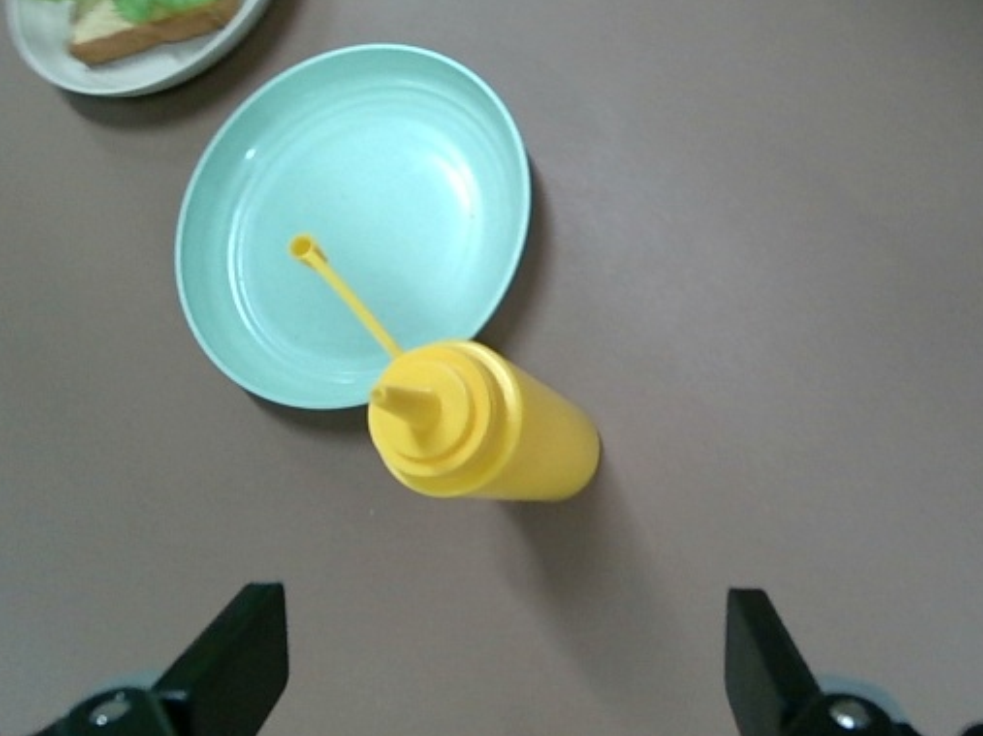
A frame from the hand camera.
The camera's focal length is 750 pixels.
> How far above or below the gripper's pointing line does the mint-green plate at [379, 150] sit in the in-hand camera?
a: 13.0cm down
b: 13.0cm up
b
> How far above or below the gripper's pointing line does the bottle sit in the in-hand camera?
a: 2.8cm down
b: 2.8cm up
b
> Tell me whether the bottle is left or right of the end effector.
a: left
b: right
a
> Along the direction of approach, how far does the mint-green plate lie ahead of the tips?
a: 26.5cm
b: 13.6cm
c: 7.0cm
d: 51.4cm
a
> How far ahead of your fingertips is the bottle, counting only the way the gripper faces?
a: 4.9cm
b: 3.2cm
a
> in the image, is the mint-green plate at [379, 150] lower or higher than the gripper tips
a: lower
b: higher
b
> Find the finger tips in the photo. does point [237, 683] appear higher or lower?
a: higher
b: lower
b
